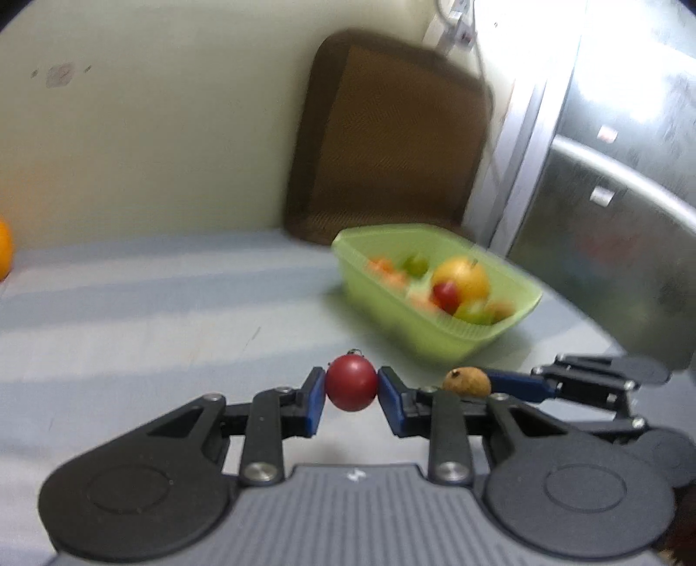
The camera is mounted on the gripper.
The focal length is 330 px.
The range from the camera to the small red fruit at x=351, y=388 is 0.143 m.
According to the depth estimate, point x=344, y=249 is 0.282 m from the camera.
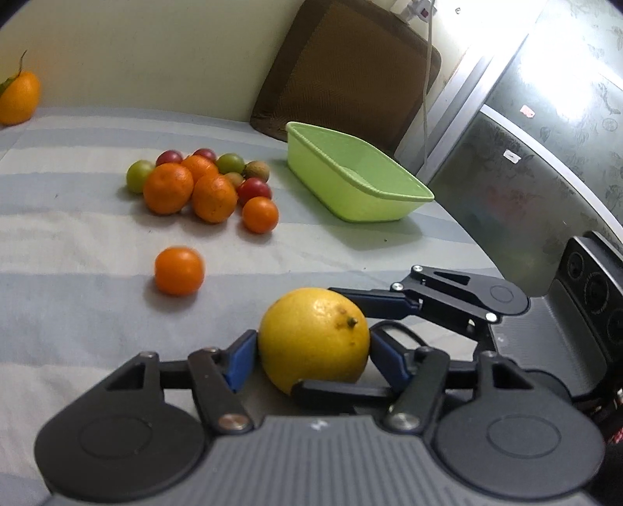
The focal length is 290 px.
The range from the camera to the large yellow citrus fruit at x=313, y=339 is 0.122 m.
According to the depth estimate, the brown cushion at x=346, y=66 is 0.441 m from the camera.
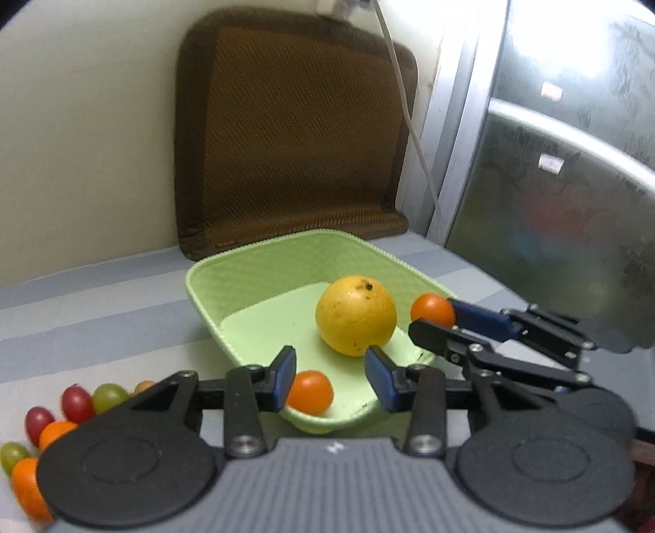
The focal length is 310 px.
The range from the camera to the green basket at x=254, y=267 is 0.263 m.
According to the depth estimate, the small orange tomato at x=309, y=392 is 0.157 m from the camera.
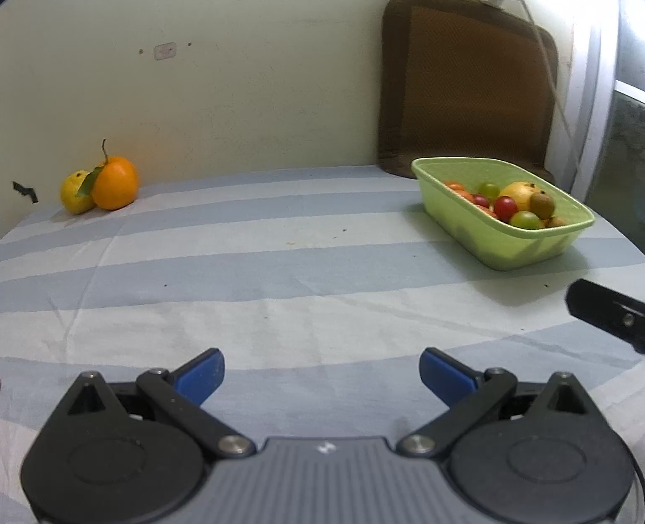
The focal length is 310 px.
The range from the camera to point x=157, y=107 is 0.383 m.
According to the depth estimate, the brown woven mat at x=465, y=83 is 0.407 m from the camera.
